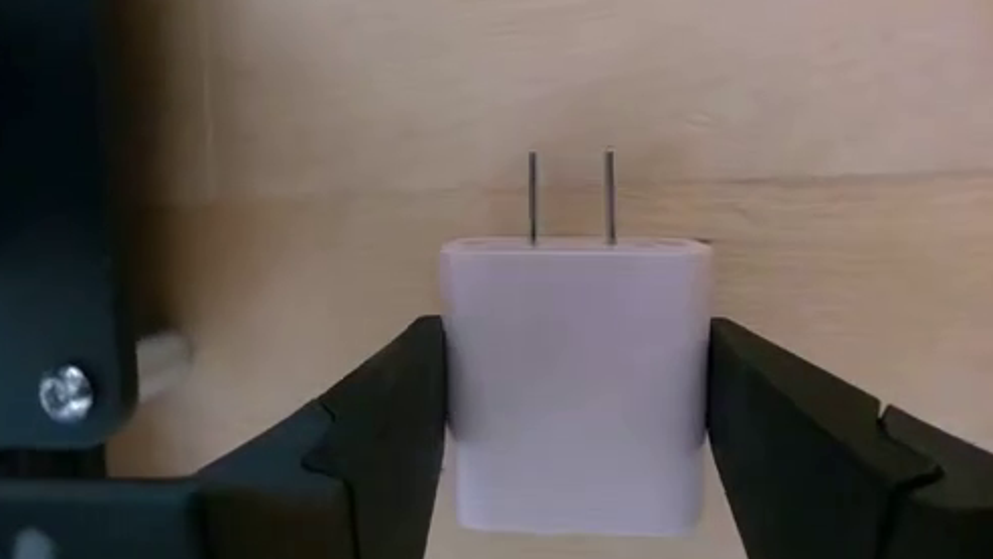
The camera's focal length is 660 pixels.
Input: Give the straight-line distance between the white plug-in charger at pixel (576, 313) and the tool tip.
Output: 1.3 centimetres.
